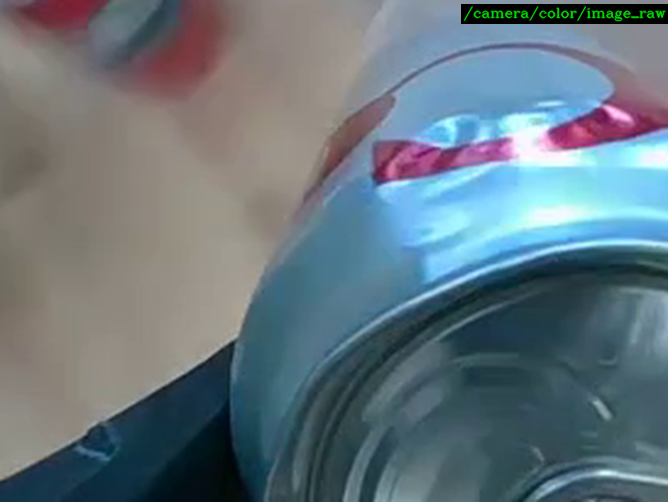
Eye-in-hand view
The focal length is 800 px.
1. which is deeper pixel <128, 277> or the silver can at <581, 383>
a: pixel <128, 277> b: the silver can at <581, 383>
a
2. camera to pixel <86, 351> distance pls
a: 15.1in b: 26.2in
a
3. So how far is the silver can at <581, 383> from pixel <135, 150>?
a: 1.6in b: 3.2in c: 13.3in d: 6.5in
c
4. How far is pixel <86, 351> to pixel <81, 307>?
0.8in.
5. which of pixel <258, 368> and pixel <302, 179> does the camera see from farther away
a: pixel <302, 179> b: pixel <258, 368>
a
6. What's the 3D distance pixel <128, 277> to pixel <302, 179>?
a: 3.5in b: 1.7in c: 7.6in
a
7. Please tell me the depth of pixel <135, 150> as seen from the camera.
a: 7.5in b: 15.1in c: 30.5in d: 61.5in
b
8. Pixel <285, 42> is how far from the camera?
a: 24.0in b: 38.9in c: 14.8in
c
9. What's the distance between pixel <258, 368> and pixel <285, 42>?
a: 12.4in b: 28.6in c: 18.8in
a
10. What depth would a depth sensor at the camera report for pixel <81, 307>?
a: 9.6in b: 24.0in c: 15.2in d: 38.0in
c
